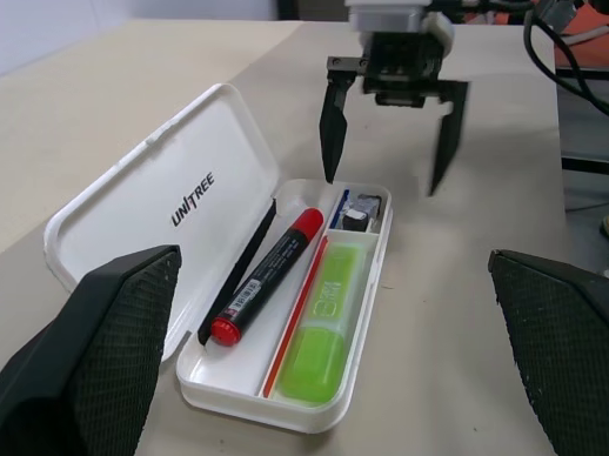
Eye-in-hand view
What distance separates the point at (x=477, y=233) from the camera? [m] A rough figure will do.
0.31 m
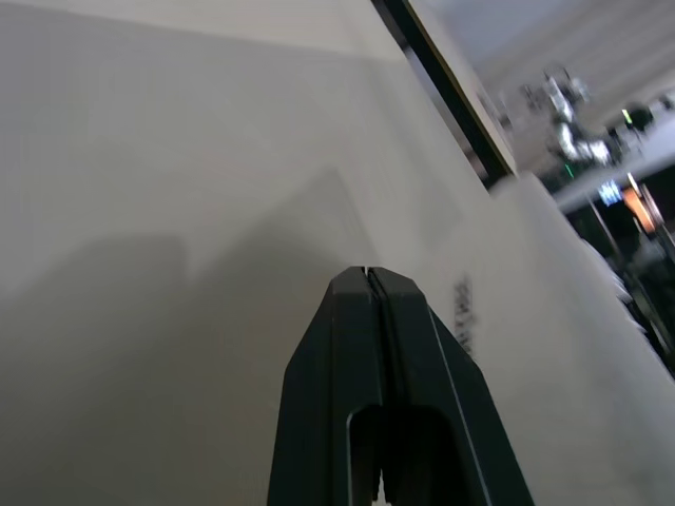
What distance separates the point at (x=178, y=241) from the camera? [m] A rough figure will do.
0.11 m
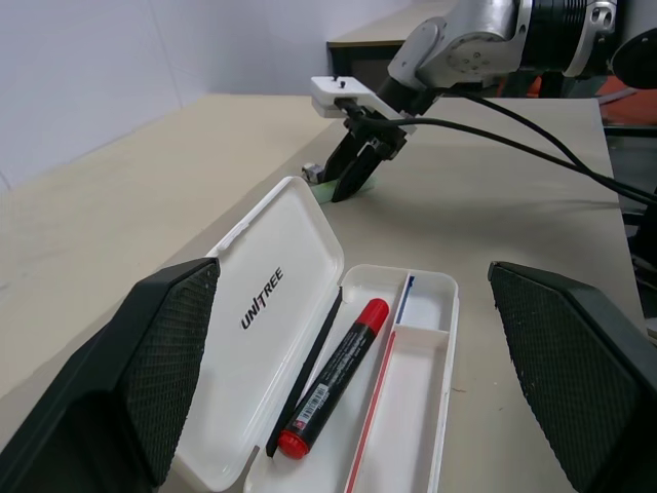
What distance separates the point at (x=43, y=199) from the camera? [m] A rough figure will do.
0.53 m
